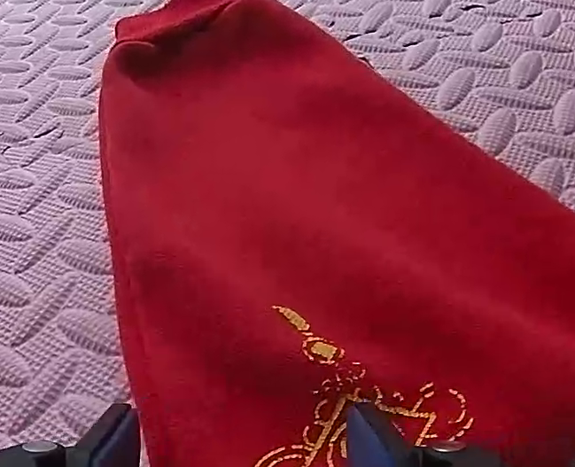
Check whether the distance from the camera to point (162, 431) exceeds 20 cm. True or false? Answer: False
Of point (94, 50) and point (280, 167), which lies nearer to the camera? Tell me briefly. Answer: Going with point (280, 167).
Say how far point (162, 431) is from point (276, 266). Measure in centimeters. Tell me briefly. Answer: 6.5 cm or so.
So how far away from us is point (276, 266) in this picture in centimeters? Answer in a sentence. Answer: I'd say 21.0 cm.
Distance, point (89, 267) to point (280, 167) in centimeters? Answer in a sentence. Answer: That's roughly 8.2 cm.
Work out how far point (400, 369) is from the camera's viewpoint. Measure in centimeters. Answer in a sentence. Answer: I'd say 17.7 cm.
